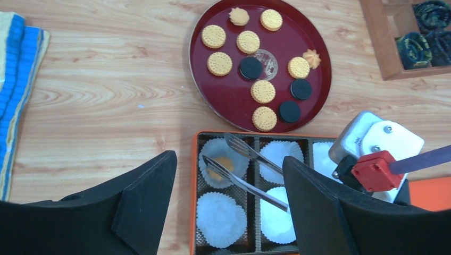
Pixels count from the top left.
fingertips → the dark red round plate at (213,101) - 296 millimetres
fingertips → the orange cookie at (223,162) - 257 millimetres
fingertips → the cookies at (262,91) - 322 millimetres
